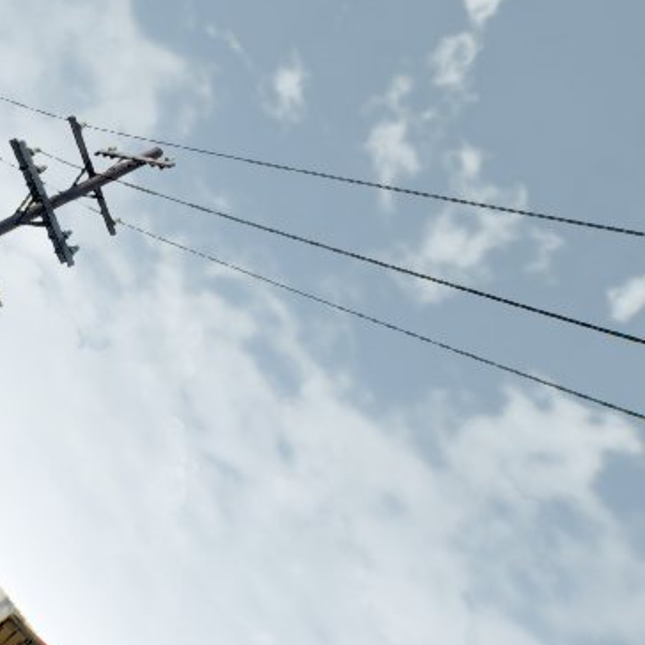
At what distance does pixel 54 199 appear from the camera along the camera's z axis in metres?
9.08

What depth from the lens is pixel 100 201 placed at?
32.7 ft

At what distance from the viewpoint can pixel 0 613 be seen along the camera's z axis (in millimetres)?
19707

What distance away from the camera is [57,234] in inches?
364

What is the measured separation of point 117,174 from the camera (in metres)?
9.86
